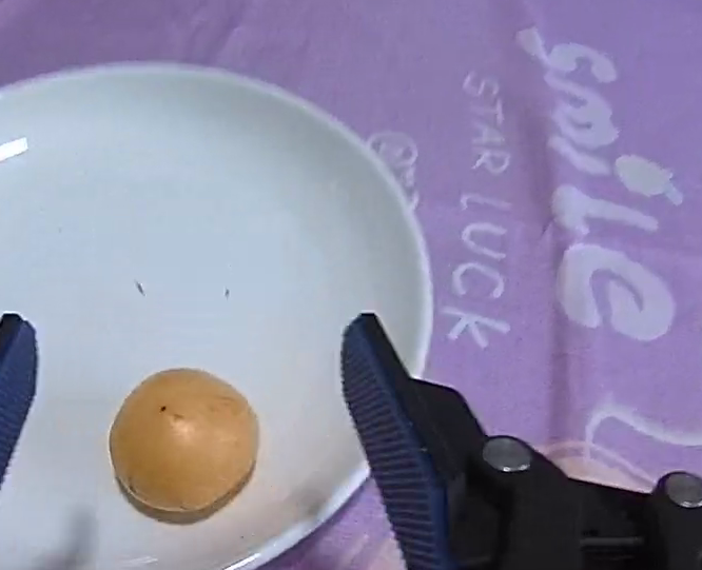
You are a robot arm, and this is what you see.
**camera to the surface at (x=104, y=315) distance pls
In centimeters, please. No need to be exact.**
24cm.

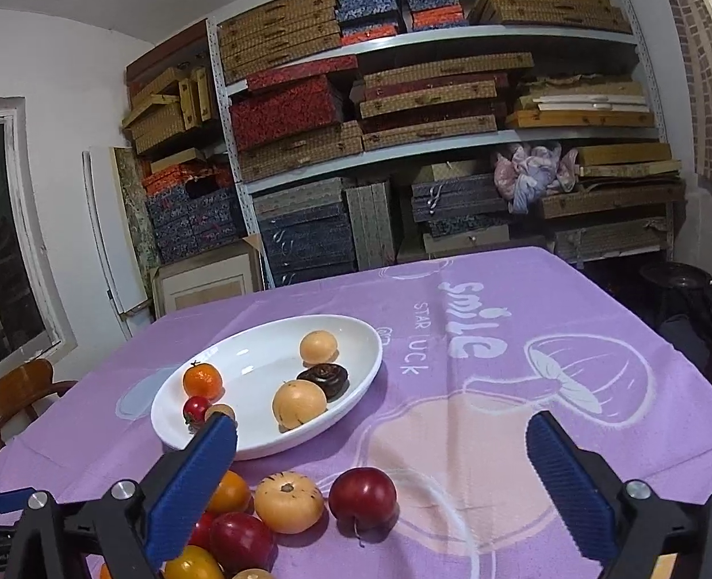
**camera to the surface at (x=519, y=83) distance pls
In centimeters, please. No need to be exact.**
123cm.

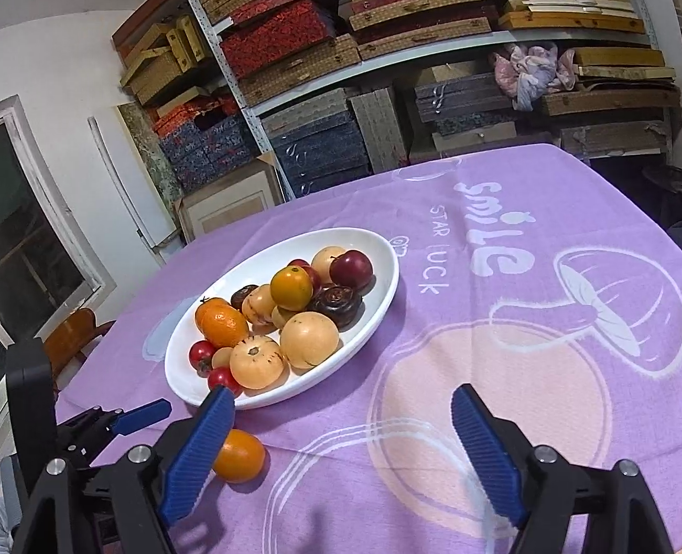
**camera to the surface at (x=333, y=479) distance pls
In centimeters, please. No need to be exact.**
17cm.

